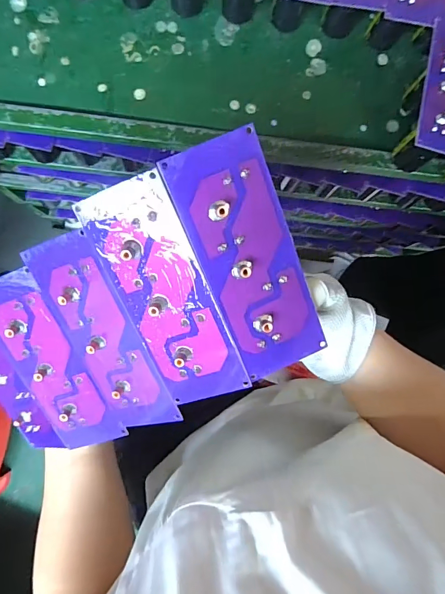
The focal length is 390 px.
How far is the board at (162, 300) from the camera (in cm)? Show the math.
Edges: (114, 184), (211, 397)
Physical size ≈ 13.6 cm
Size in pixels = √((211 − 114)² + (397 − 184)²) = 234 px
Distance from the camera = focal length × physical size / size in pixels = 390 × 13.6 / 234 = 22.7 cm
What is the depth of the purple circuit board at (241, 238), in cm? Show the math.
Edges: (202, 142), (296, 360)
Physical size ≈ 13.4 cm
Size in pixels = √((296 − 202)² + (360 − 142)²) = 237 px
Distance from the camera = focal length × physical size / size in pixels = 390 × 13.4 / 237 = 22.1 cm
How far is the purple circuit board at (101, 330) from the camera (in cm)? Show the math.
Edges: (50, 240), (149, 425)
Physical size ≈ 13.4 cm
Size in pixels = √((149 − 50)² + (425 − 240)²) = 210 px
Distance from the camera = focal length × physical size / size in pixels = 390 × 13.4 / 210 = 24.9 cm
